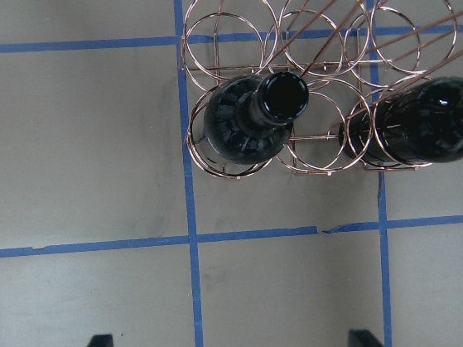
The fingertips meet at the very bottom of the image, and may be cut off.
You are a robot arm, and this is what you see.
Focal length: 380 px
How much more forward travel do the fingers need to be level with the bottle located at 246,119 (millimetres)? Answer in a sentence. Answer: The approach depth from the fingertips to the bottle located at 246,119 is about 115 millimetres.
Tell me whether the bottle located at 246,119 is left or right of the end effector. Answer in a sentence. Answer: With respect to the fingers, the bottle located at 246,119 is located on the right.
